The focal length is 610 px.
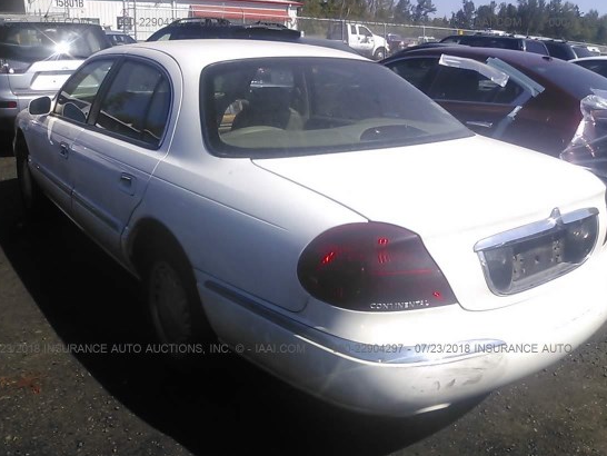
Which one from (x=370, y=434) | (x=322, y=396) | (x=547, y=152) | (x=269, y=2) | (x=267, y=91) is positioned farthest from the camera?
(x=269, y=2)

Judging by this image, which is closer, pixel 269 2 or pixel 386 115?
pixel 386 115

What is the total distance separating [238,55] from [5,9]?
3531cm

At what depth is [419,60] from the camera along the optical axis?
6.33 meters

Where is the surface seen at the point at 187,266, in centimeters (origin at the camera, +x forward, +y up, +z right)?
(278, -17, -52)

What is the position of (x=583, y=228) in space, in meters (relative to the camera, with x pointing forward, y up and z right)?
(2.67, 0.00, 1.24)

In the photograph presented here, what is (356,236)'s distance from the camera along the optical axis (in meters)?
2.12

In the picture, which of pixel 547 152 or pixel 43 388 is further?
pixel 547 152

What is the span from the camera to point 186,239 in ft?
8.94

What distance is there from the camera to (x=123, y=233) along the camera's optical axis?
3.28 metres

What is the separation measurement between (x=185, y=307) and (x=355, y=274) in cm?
111

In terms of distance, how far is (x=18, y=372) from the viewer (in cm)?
319

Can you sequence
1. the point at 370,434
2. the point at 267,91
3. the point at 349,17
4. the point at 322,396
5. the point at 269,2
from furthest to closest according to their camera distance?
the point at 349,17
the point at 269,2
the point at 267,91
the point at 370,434
the point at 322,396

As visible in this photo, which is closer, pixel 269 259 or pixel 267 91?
pixel 269 259

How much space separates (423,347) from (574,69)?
4.35 metres

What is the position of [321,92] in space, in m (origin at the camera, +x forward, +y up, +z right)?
(3.44, 0.76, 0.10)

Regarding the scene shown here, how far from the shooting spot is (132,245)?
324cm

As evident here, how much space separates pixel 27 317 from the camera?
376 centimetres

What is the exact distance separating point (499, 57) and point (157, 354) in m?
4.17

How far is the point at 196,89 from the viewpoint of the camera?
299cm

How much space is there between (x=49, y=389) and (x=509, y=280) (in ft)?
7.31

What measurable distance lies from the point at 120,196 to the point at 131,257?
0.33m

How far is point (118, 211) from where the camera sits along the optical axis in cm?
336
